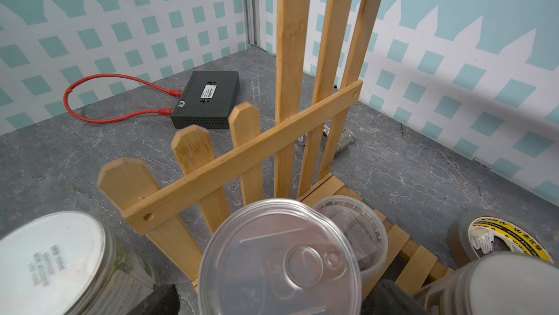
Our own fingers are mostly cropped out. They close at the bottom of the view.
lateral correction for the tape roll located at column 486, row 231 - Right
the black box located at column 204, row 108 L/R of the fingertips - Left
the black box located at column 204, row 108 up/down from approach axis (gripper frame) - Up: 29 millimetres
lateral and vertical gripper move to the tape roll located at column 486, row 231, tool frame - Right: 260 millimetres, down: 80 millimetres
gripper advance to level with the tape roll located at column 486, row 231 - 145 millimetres
